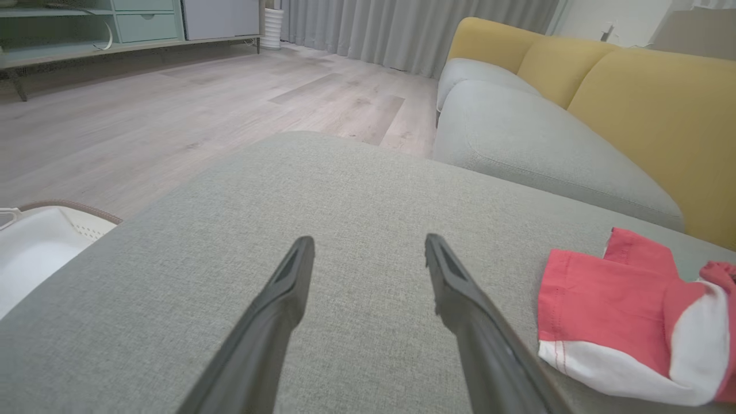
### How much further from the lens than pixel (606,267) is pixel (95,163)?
Approx. 64.1 centimetres

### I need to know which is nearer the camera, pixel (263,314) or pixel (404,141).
Pixel (263,314)

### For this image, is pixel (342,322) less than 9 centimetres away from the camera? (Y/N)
N

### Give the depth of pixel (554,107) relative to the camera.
Approx. 116.4 centimetres

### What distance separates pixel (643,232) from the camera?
Approx. 38.5 centimetres

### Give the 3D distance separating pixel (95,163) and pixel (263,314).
Approx. 120.6 centimetres

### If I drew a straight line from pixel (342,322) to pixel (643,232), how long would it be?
Approx. 45.4 centimetres

